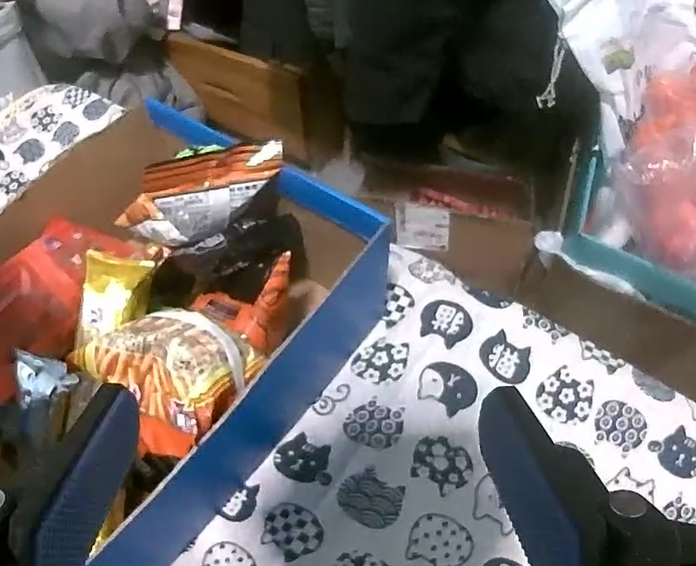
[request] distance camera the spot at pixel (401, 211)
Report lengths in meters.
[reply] 0.744
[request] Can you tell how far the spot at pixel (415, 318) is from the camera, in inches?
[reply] 15.0
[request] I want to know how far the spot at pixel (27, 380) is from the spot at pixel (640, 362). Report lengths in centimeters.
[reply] 57.7
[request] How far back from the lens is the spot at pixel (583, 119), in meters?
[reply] 0.548
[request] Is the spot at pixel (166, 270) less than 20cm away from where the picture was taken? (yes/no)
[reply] no
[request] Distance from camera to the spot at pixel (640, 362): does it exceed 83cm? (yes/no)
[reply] no
